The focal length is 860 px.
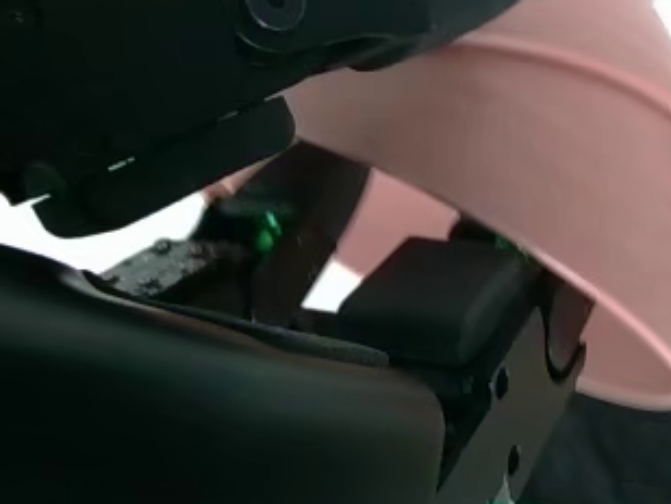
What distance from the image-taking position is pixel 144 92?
0.088m

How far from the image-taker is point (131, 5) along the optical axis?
0.086 meters

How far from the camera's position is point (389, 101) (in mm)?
120

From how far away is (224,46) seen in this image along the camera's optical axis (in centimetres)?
9.1

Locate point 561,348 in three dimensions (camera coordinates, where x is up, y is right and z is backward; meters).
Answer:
(-0.014, 0.034, -0.126)

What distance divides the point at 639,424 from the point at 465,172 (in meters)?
0.677

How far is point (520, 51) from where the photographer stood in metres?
0.118

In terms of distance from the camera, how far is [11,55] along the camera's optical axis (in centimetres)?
8.1

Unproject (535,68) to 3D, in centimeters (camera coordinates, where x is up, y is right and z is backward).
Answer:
(2.6, 2.8, -11.8)

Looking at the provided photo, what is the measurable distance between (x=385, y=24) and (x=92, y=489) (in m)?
0.059

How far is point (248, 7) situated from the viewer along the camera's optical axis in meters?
0.090

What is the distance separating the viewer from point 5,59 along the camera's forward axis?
8.1cm

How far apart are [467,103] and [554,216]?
0.066 ft

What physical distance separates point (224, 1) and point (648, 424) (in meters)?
0.719

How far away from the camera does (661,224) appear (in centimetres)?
13.2

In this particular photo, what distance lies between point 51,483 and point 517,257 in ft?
0.226

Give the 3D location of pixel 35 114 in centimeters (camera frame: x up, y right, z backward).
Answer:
(1.3, -2.7, -8.3)
